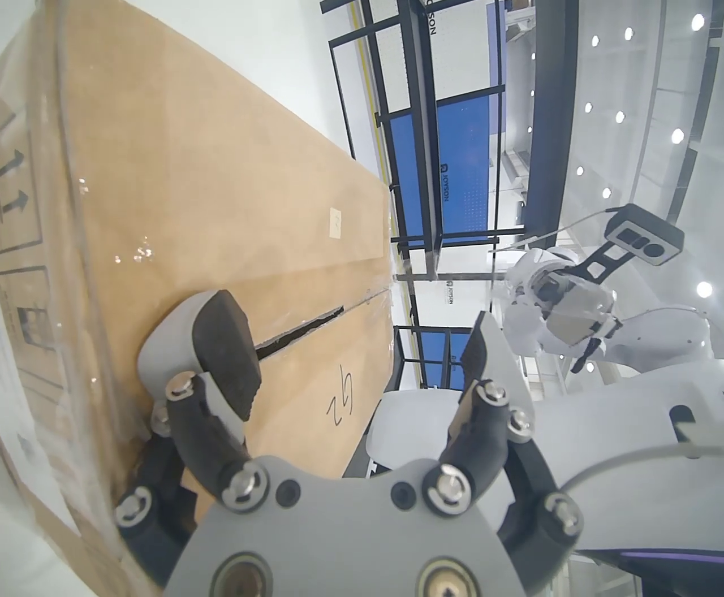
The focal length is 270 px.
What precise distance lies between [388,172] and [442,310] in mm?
1824

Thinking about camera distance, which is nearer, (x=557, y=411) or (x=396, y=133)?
(x=557, y=411)

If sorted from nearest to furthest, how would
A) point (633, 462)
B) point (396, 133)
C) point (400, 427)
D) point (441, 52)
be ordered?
point (633, 462) < point (400, 427) < point (441, 52) < point (396, 133)

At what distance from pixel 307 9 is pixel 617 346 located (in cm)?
82.6

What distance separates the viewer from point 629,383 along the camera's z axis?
372 mm

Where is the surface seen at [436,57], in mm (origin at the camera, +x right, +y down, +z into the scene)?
(772, -2086, 2182)

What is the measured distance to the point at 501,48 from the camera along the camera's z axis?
2.01 meters

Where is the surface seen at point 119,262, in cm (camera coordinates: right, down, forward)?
(-6.5, -1.2, 7.5)

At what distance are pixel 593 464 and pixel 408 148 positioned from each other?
2.90 metres

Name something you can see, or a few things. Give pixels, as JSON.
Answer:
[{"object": "cardboard box", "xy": [198, 197]}]

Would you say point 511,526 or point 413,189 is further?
point 413,189

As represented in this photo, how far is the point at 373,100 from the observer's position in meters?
2.60

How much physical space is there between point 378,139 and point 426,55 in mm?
2144

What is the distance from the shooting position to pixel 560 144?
24.96 inches

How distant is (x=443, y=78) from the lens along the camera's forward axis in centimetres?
226.8

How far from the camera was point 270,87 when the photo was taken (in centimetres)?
35.2

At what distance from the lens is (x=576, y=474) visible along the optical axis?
1.104ft

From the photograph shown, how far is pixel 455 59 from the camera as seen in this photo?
2147 mm
